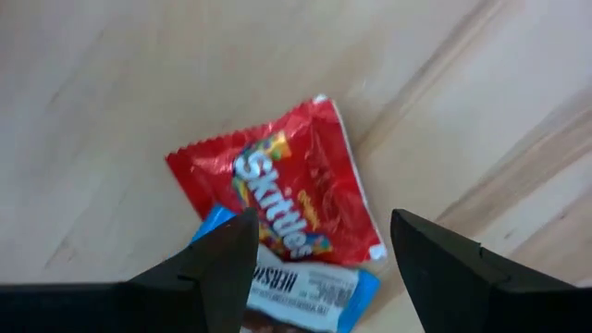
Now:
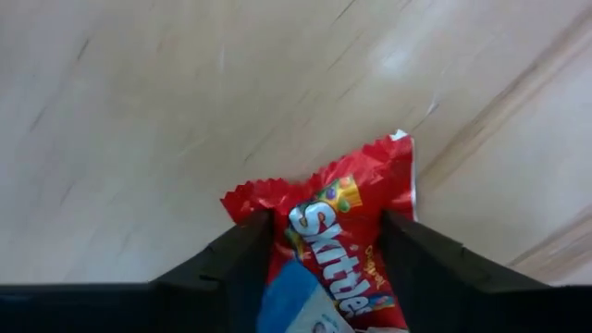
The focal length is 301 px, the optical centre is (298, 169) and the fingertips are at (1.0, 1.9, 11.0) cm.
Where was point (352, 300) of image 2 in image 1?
[293, 235]
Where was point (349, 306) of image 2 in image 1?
[291, 242]
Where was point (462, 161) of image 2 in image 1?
[394, 126]
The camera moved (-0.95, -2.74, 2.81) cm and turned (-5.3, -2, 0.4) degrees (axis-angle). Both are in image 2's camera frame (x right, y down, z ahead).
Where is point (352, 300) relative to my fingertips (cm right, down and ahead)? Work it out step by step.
Match in image 1: (293, 235)
Lens distortion: small
Without the rotation = (293, 235) rotated by (5.3, 2, -0.4) degrees = (304, 206)
Shift in y = 206 − 300 = -94 px
Pixels from centre = 206 − 169 = 37 px
Depth = (focal length × move down − pixels from centre × move ahead) ÷ shift = (301 × (-2.74) − 37 × 2.81) ÷ (-94) = (-824.74 − 103.97) ÷ (-94) = -928.71 ÷ (-94) = 9.9 cm
Right of the camera = (x − centre x) × depth ÷ focal length = (352 − 298) × 9.9 ÷ 301 = 1.8 cm
Down from the camera = (y − centre y) × depth ÷ focal length = (300 − 169) × 9.9 ÷ 301 = 4.3 cm
From the fingertips = (right, down, depth) − fingertips = (1.8, 4.3, 9.9) − (1.0, 1.9, 11.0) = (0.8, 2.4, -1.1) cm
If I closed now, would that point be between the fingertips? no
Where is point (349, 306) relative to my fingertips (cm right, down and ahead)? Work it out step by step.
Match in image 1: (291, 242)
Lens distortion: small
Without the rotation = (291, 242) rotated by (5.3, 2, -0.4) degrees = (302, 213)
Shift in y = 213 − 306 = -93 px
Pixels from centre = 213 − 169 = 44 px
Depth = (focal length × move down − pixels from centre × move ahead) ÷ shift = (301 × (-2.74) − 44 × 2.81) ÷ (-93) = (-824.74 − 123.64) ÷ (-93) = -948.38 ÷ (-93) = 10.2 cm
Right of the camera = (x − centre x) × depth ÷ focal length = (349 − 298) × 10.2 ÷ 301 = 1.7 cm
Down from the camera = (y − centre y) × depth ÷ focal length = (306 − 169) × 10.2 ÷ 301 = 4.6 cm
From the fingertips = (right, down, depth) − fingertips = (1.7, 4.6, 10.2) − (1.0, 1.9, 11.0) = (0.7, 2.7, -0.8) cm
If I closed now, would that point be between the fingertips? no
